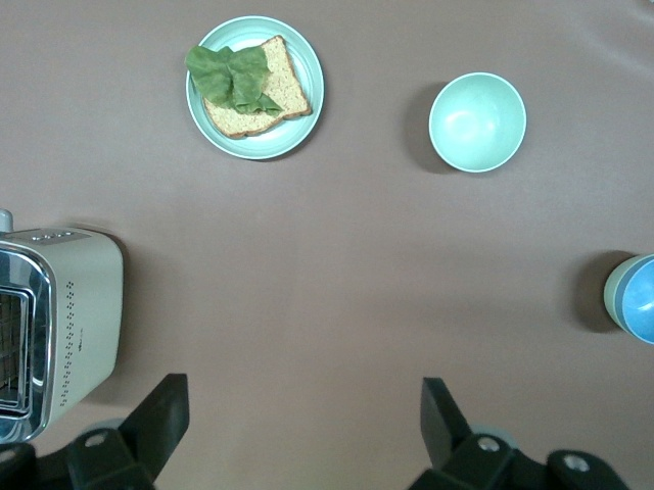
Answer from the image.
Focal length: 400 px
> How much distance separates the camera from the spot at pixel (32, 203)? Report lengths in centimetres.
Approx. 61.9 cm
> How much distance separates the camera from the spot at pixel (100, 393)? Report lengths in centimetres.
Approx. 66.2 cm
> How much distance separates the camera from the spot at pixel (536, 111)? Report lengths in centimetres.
Approx. 60.0 cm
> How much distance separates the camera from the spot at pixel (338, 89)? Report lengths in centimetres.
Approx. 59.6 cm
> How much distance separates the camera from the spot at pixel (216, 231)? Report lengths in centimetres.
Approx. 62.5 cm
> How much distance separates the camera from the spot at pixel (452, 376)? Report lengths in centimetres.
Approx. 65.5 cm
